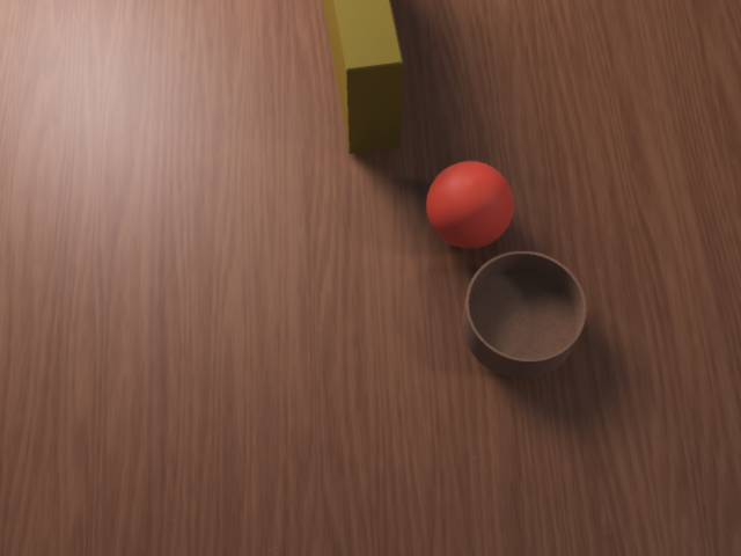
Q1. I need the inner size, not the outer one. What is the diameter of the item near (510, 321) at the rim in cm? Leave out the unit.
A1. 5.4

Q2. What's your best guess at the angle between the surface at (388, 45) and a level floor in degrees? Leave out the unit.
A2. 0

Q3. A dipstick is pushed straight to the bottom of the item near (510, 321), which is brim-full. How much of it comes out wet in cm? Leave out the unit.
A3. 1.9

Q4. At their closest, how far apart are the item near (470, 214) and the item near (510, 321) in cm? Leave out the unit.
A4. 1.1

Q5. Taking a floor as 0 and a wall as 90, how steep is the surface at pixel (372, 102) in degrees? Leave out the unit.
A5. 90

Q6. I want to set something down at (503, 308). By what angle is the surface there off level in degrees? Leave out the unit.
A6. 0

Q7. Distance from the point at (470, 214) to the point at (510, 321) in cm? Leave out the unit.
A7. 5.6

